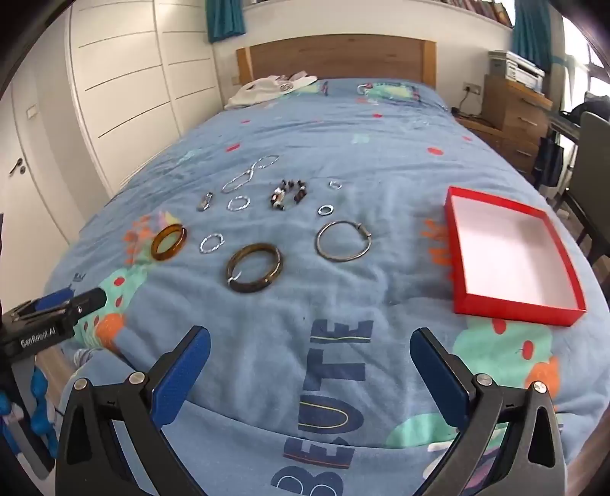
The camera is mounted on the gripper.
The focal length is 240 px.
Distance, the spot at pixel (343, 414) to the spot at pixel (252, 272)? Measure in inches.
7.6 in
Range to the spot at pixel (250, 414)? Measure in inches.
7.0 in
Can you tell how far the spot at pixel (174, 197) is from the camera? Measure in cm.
44.8 cm
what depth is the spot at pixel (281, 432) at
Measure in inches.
6.5 in
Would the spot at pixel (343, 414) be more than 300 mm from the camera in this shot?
no
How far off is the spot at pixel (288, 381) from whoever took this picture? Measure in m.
0.200 m
